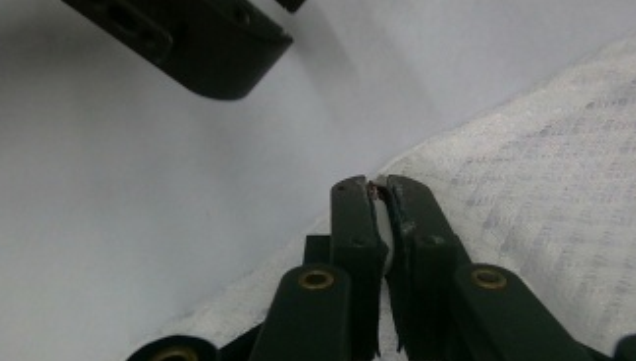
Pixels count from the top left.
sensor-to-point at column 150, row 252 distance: 13.4 cm.
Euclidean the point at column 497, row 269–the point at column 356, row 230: 2.5 cm.
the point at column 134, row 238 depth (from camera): 13.8 cm.
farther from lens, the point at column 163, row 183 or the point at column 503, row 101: The point at column 163, row 183.
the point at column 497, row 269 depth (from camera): 6.8 cm.
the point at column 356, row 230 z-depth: 7.7 cm.
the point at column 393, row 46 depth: 13.3 cm.
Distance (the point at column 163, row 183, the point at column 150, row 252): 2.3 cm.
